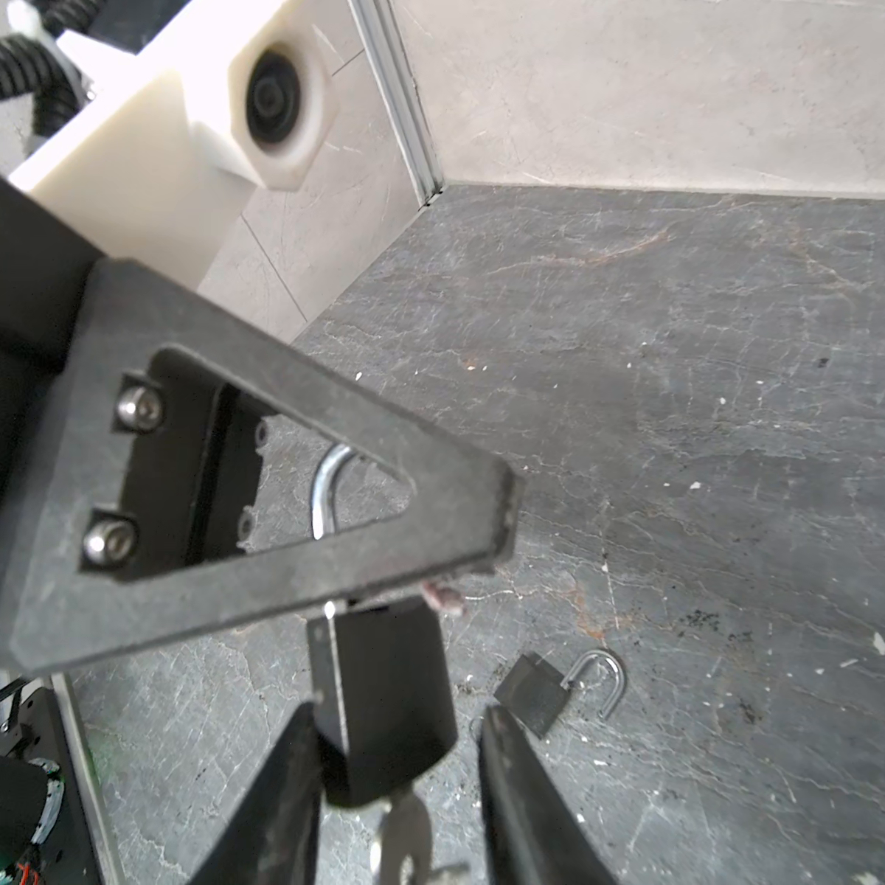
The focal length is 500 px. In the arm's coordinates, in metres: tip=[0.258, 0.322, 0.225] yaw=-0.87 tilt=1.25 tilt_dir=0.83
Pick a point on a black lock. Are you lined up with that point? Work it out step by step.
Black lock: at (383, 714)
Going straight down, the gripper lands at: (398, 725)
Error right in the picture ≈ 0.003 m
Error up in the picture ≈ -0.003 m
Picture right, in the arm's axes = (cos(yaw), sin(yaw)) = (cos(-0.87), sin(-0.87)) = (0.645, -0.764)
Picture up, in the arm's axes = (-sin(yaw), cos(yaw)) = (0.764, 0.645)
Move = error right × picture right + error up × picture up = 0.003 × (0.645, -0.764) + (-0.003) × (0.764, 0.645) = (0.000, -0.004) m
Goal = tip + move = (0.258, 0.322) + (0.000, -0.004) = (0.258, 0.318) m
Distance to move = √(0.000² + (-0.004)²) = 0.004 m
Lined up (within 0.02 m)? 0.004 < 0.02, so yes
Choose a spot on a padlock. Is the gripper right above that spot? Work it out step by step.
Padlock: at (535, 689)
Going straight down, the gripper lands at: (398, 725)
Error right in the picture ≈ 0.001 m
Error up in the picture ≈ 0.067 m
Picture right, in the arm's axes = (cos(yaw), sin(yaw)) = (cos(-0.87), sin(-0.87)) = (0.645, -0.764)
Picture up, in the arm's axes = (-sin(yaw), cos(yaw)) = (0.764, 0.645)
Move = error right × picture right + error up × picture up = 0.001 × (0.645, -0.764) + 0.067 × (0.764, 0.645) = (0.052, 0.042) m
Goal = tip + move = (0.258, 0.322) + (0.052, 0.042) = (0.310, 0.364) m
Distance to move = √(0.052² + 0.042²) = 0.067 m
Lined up (within 0.02 m)? 0.067 ≥ 0.02, so no
